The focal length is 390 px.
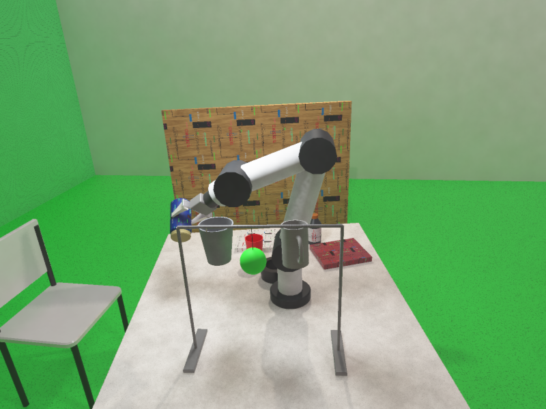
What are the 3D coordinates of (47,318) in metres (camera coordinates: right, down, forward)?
(-1.078, 0.546, 1.846)

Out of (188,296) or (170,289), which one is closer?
(188,296)

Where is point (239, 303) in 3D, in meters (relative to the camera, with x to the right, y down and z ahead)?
(-0.110, 0.327, 1.281)

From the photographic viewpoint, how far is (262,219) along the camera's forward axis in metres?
2.062

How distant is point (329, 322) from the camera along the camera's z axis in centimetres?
117.3

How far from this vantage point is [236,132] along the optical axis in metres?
1.877

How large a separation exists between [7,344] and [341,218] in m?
2.153

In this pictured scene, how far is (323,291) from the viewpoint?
1.322 m

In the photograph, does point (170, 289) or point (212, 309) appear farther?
point (170, 289)

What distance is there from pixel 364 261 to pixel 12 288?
164.6 cm

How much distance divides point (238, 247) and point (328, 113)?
0.788 m

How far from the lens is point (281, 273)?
1.229 meters

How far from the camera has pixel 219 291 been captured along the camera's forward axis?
1.346 m

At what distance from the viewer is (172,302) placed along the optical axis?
129.9cm

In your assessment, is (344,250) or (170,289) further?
(344,250)

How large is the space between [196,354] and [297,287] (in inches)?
14.68

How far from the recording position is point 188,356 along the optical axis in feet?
3.450
